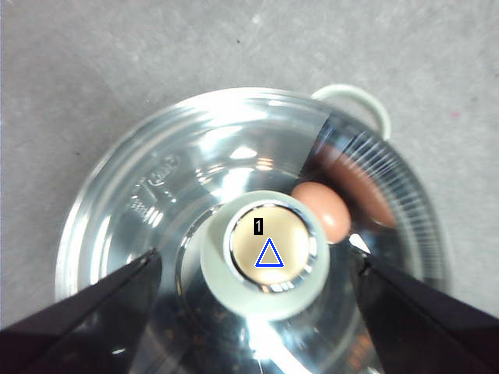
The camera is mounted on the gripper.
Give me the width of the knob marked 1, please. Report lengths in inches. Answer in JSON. {"answer_in": 1.5}
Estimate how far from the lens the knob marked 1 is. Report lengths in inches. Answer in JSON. {"answer_in": 6.8}
